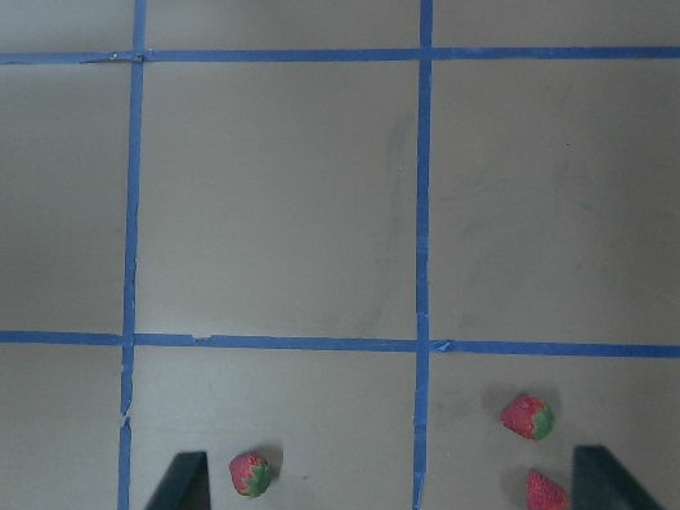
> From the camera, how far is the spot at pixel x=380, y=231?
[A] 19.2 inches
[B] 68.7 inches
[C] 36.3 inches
A
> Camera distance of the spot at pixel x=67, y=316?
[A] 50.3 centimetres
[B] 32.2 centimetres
A
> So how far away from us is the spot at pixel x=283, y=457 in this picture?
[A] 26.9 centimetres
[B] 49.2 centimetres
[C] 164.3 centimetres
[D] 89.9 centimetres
B
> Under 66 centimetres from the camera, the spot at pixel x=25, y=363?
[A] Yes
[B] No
A
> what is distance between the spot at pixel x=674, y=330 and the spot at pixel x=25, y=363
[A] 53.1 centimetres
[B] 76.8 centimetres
A
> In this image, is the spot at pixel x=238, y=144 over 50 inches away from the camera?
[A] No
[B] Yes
A
